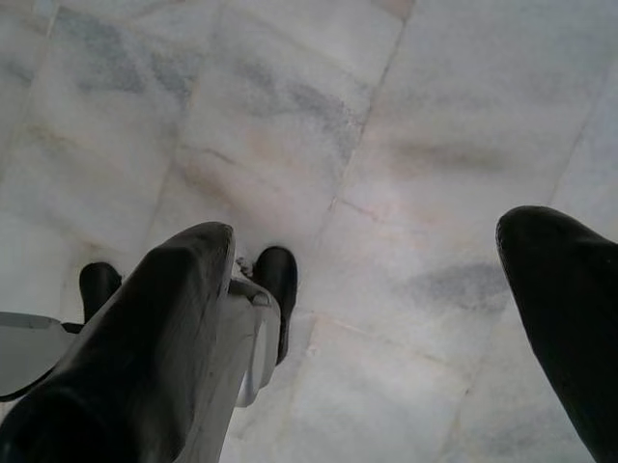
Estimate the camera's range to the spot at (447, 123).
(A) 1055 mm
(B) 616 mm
B
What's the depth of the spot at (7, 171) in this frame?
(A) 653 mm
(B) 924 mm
A
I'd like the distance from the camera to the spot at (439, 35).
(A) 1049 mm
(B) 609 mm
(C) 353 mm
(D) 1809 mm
B
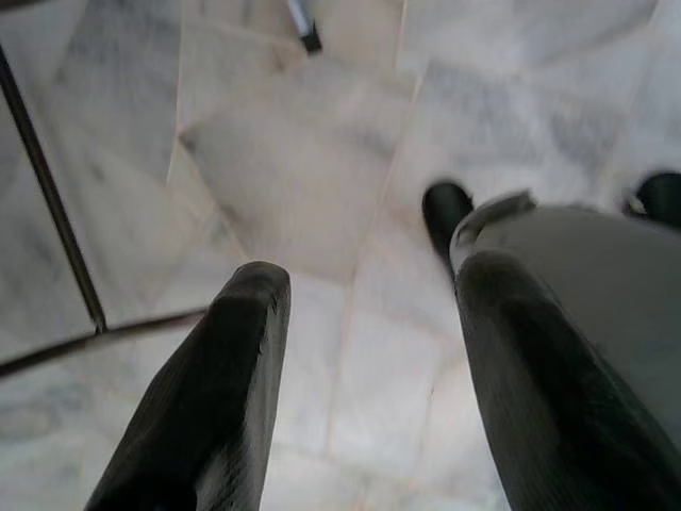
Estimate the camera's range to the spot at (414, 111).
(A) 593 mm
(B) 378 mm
A
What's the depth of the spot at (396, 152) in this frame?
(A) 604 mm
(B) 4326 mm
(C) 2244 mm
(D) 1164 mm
A
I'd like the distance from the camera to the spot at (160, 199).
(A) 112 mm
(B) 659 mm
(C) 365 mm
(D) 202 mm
B
